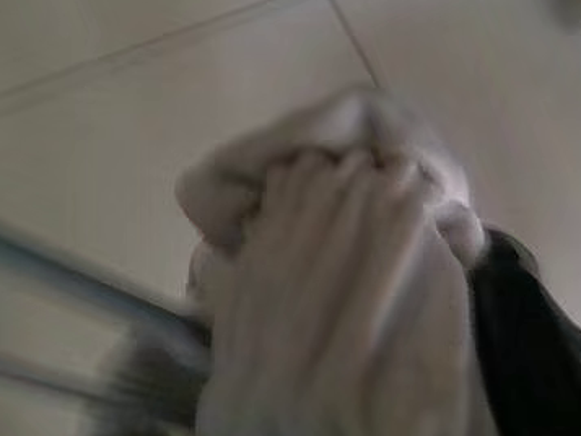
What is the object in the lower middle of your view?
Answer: It looks like a pale, bunched-up piece of fabric with folds running down it.
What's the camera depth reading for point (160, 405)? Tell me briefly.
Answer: 115 mm.
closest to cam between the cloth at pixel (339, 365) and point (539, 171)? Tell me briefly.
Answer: Looks like the cloth at pixel (339, 365).
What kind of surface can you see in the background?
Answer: It is a light-coloured surface with thin dark lines across it, like a tiled floor.
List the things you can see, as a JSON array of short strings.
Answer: ["pale bunched-up fabric", "light surface with dark lines", "black object", "dark bars", "blurry dark grey object"]
